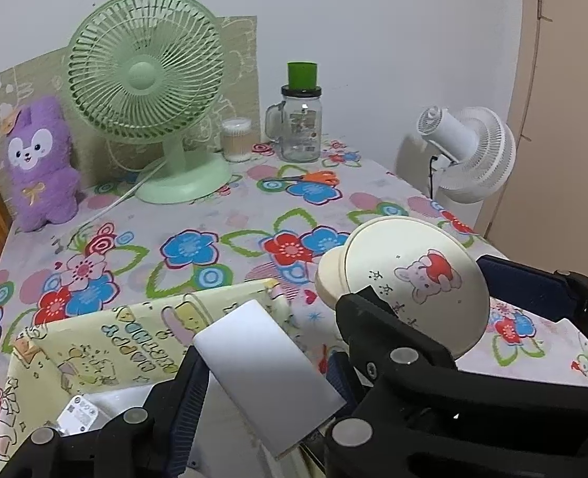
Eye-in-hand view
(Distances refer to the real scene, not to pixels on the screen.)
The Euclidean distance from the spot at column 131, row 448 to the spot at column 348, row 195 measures 19.0 inches.
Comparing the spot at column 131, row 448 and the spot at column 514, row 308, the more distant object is the spot at column 514, row 308.
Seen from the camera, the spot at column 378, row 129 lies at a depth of 32.7 inches.
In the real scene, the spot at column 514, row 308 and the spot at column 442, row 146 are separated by 21.7 inches, point to point.
